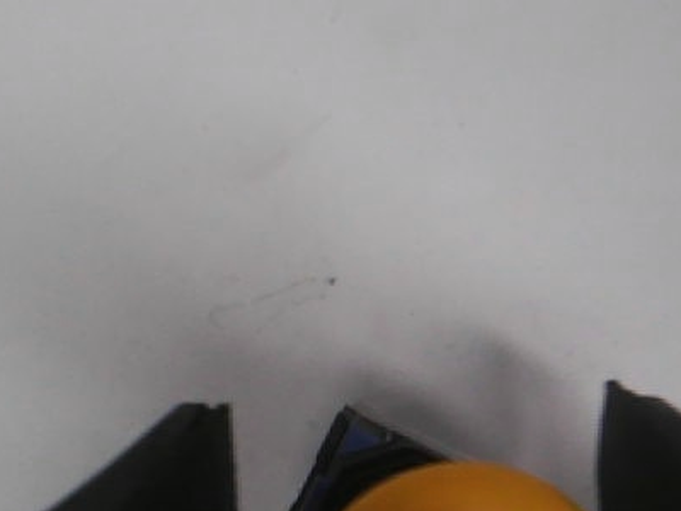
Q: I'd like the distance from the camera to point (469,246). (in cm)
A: 17 cm
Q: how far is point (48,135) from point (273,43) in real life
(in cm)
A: 5 cm
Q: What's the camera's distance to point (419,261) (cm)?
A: 17 cm
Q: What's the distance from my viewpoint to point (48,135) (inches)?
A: 7 in
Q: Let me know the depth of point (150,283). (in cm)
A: 16 cm
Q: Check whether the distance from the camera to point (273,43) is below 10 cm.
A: no
